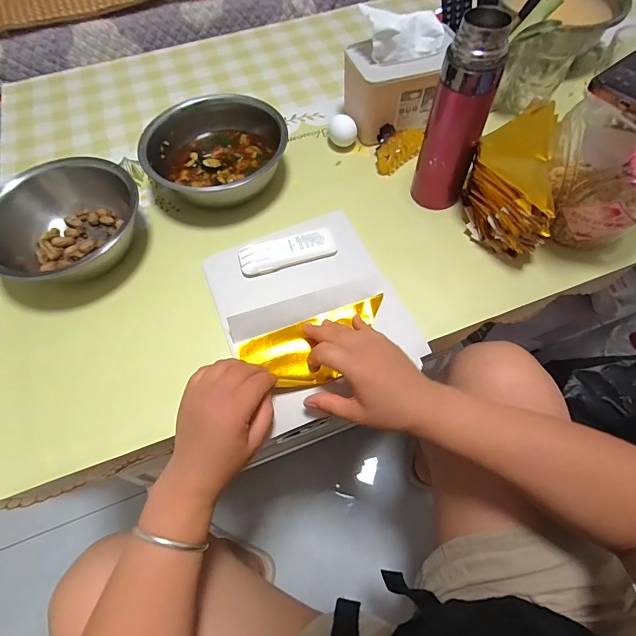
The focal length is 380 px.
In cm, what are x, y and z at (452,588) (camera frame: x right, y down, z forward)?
(14.9, 30.1, 41.9)

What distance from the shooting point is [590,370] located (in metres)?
0.72

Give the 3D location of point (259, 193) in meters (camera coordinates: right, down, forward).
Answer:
(-0.088, -0.187, 0.567)

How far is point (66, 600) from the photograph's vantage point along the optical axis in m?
0.34

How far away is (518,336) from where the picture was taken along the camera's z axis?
0.78m

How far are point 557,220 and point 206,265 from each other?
0.45 m

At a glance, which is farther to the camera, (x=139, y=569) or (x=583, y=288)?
(x=583, y=288)

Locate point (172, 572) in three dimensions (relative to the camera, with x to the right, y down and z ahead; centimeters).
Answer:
(-11.8, 20.6, 30.4)

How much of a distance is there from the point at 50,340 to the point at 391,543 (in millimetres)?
700

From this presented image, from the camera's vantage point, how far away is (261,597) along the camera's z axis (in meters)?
0.41

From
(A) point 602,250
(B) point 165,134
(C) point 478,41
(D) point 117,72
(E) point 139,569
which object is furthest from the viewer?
(D) point 117,72

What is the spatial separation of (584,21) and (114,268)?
82.6 centimetres

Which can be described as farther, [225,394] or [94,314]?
[94,314]

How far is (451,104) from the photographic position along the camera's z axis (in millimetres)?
419

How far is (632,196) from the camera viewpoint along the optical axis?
0.45 meters

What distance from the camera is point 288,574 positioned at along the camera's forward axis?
0.78 meters

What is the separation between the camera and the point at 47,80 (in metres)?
0.73

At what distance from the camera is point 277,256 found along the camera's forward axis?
0.48m

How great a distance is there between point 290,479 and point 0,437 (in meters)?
0.71

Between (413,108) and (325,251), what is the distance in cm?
27.0

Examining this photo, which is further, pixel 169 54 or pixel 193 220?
pixel 169 54

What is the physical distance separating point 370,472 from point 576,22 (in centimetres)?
123.9

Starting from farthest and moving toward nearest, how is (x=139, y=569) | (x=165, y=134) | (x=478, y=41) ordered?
1. (x=165, y=134)
2. (x=478, y=41)
3. (x=139, y=569)
